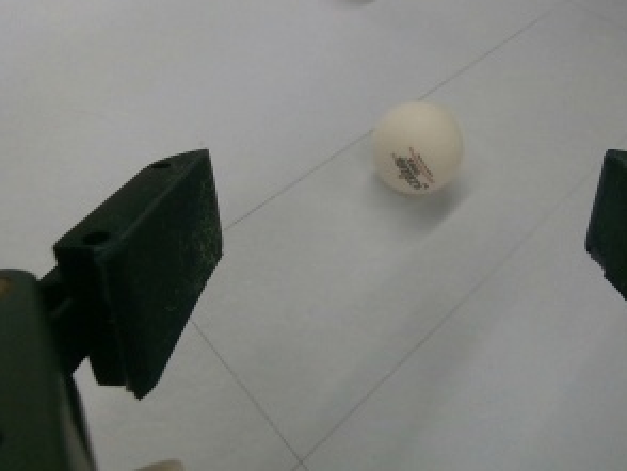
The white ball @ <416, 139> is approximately 3.6 centimeters in width.
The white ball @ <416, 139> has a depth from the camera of 18.5 centimeters.
